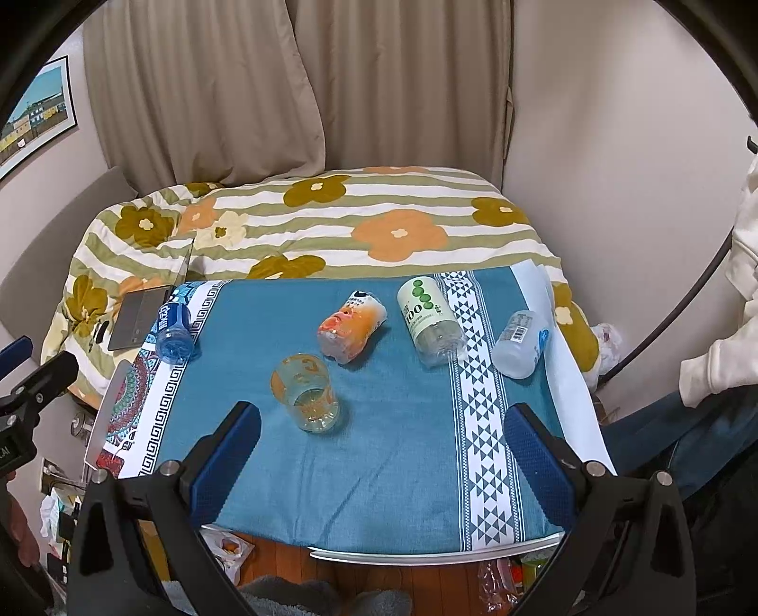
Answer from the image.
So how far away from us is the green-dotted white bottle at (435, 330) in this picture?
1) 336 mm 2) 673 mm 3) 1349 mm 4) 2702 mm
1) 336 mm
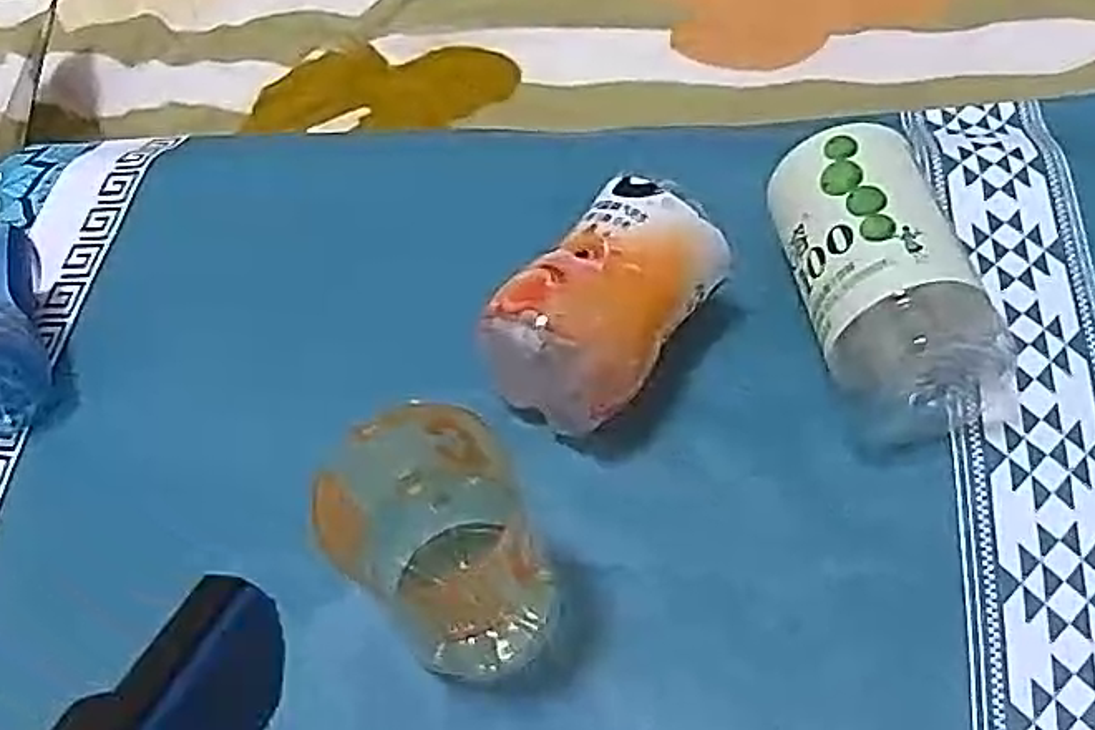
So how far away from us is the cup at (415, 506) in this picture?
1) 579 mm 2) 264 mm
2) 264 mm
